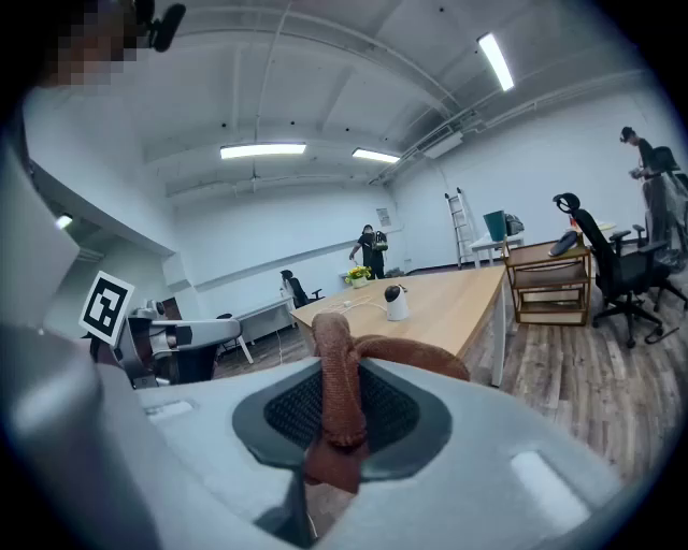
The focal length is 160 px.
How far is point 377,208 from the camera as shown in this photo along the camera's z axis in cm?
442.0

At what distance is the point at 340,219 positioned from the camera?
149.70 inches

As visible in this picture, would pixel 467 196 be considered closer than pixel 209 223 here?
No

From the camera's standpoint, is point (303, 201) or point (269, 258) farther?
point (303, 201)

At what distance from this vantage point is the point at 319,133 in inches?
91.52

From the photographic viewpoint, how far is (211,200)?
2.49m

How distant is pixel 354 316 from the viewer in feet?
2.28

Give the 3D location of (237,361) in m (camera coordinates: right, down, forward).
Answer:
(-1.817, 1.439, 2.232)

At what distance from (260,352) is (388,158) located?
14.573ft

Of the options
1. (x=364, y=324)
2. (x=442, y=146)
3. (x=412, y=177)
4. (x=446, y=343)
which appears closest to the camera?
(x=446, y=343)

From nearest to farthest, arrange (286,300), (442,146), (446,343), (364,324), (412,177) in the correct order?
(446,343) → (364,324) → (286,300) → (442,146) → (412,177)

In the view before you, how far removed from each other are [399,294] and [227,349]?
3.52 metres

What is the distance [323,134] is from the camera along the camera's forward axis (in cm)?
235.4

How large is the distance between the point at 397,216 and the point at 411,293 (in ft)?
15.34

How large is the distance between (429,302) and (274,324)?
3.17 m

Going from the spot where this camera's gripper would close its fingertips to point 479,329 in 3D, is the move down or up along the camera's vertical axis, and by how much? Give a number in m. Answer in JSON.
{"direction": "down", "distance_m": 0.085}

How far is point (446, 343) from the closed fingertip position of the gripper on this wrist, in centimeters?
32.2

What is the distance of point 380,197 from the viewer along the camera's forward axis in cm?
450.7

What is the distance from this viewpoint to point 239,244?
275.2 centimetres

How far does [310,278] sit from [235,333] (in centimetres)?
328.1

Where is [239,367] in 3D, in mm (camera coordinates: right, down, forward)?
(-1618, 1406, 2011)

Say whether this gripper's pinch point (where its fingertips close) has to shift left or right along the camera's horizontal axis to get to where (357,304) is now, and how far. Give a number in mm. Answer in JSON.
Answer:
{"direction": "right", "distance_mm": 70}

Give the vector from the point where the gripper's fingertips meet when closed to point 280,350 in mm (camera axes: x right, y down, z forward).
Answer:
(-1041, 1149, 2248)

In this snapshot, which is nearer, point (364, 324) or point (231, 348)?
point (364, 324)

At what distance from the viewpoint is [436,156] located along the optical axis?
311.2 cm

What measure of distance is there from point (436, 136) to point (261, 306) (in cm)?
460.1

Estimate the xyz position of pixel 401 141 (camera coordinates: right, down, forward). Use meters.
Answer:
(1.346, -3.250, 3.143)
